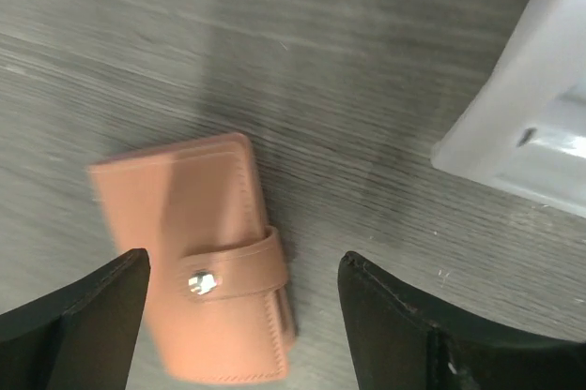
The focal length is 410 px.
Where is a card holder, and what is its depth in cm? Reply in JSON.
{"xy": [177, 190], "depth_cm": 15.4}
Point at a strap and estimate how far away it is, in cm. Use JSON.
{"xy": [246, 268], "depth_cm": 15.5}
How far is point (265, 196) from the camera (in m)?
0.168
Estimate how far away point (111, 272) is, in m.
0.118
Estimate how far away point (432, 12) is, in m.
0.124
